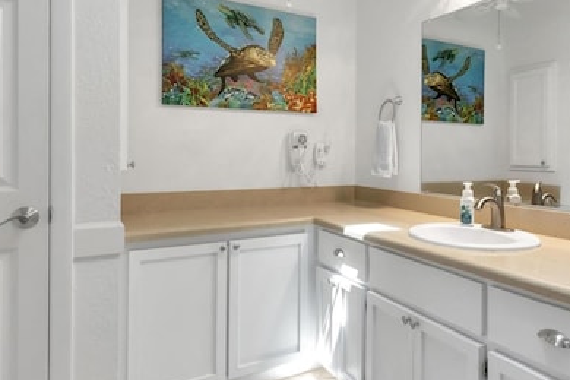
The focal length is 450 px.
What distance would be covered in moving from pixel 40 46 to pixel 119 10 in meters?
0.29

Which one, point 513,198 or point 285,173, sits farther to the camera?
point 285,173

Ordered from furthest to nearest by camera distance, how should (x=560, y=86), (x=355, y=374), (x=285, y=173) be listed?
(x=285, y=173), (x=355, y=374), (x=560, y=86)

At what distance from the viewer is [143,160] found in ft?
8.67

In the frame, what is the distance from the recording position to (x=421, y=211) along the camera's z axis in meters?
2.52

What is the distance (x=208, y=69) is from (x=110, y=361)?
5.31ft

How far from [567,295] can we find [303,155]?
2080 mm

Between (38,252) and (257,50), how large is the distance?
67.3 inches

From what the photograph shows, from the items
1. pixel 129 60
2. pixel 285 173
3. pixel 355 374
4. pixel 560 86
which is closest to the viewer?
pixel 560 86

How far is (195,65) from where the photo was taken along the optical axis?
267 centimetres

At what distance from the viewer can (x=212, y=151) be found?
2.80m

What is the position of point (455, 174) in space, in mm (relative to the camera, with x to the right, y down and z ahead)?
(913, -82, 2294)

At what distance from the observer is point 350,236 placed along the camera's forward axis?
204 centimetres

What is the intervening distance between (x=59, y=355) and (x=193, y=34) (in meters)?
1.76

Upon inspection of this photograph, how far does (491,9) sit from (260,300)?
6.03ft

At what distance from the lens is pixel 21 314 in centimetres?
168

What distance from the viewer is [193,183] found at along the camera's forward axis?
109 inches

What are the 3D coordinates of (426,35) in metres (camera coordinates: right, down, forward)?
(0.82, -0.89, 2.43)

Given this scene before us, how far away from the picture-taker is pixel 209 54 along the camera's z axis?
106 inches

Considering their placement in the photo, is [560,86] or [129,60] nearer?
[560,86]

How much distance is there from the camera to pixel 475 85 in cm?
216

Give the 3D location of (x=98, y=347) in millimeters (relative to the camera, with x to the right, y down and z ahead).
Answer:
(-662, 562, 1805)

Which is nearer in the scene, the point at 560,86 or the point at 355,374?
the point at 560,86
